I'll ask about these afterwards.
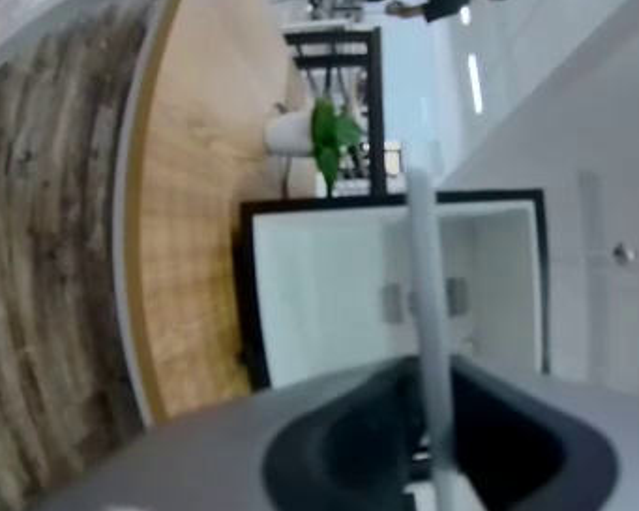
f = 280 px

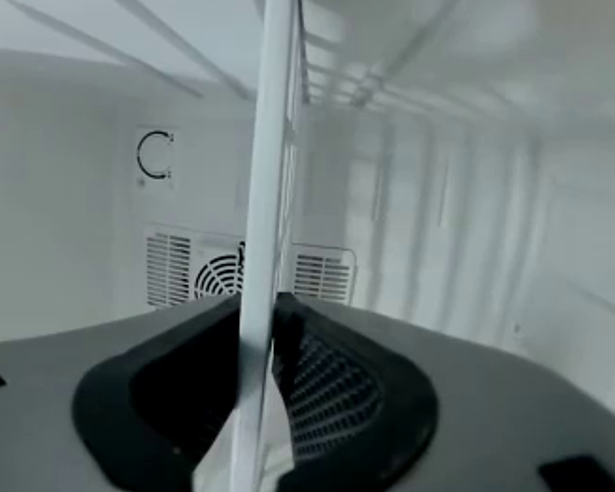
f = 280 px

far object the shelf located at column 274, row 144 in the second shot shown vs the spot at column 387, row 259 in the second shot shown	The spot at column 387, row 259 in the second shot shown
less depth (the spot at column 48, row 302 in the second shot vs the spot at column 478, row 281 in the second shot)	The spot at column 48, row 302 in the second shot
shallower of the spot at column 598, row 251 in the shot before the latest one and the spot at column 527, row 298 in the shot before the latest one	The spot at column 527, row 298 in the shot before the latest one
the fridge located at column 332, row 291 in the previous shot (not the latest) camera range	60.8 centimeters
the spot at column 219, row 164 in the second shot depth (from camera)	23.4 centimeters
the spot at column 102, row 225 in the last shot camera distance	23.5 centimeters
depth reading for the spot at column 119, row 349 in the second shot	6.4 centimeters
